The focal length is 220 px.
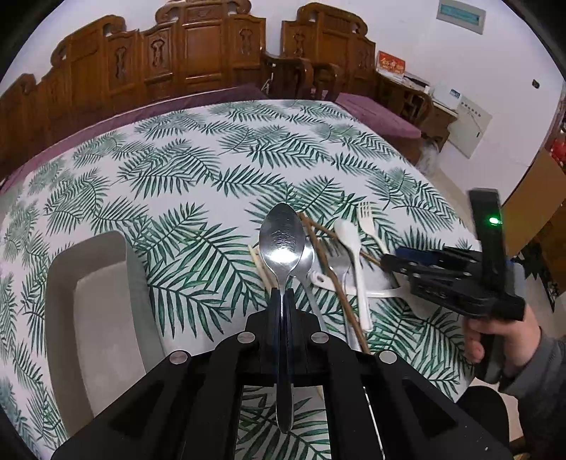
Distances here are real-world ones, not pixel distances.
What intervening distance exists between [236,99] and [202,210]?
33.43 inches

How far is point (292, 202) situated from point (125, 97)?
3.955ft

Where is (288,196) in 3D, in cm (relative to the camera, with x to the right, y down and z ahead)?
(0.8, -6.4, 30.8)

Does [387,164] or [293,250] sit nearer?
[293,250]

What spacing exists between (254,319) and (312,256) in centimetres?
15.2

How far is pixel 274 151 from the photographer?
1.245 feet

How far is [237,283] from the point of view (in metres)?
0.22

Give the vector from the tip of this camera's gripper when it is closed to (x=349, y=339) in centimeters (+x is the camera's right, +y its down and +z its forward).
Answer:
(6.7, 6.4, 6.5)

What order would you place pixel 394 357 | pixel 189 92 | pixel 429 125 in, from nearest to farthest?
pixel 394 357
pixel 189 92
pixel 429 125

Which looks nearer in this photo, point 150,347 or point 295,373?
point 295,373

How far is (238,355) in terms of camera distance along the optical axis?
0.07m

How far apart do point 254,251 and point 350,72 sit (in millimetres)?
1515

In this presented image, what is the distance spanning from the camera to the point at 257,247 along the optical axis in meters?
0.25

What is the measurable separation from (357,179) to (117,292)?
15.56 inches

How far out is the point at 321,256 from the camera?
24.4 cm

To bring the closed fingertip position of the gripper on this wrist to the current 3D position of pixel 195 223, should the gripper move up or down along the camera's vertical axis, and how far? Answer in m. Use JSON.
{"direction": "up", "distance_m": 0.056}

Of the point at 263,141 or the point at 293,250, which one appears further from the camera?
the point at 263,141

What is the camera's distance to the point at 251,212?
0.28 metres

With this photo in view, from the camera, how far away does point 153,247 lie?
0.23m

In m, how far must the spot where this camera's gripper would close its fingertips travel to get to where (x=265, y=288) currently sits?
0.09

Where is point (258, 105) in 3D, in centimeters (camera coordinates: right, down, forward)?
(-7.0, -38.1, 52.9)

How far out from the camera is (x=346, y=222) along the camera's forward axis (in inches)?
10.81

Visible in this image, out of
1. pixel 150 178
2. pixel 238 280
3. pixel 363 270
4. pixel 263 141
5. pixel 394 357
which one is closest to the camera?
pixel 394 357

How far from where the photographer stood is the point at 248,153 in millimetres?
367

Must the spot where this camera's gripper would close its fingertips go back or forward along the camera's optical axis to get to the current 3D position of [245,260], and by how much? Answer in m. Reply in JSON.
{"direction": "forward", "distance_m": 0.108}

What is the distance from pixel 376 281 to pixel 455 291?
11.0 centimetres

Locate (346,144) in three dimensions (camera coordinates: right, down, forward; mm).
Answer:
(142, -216, 438)
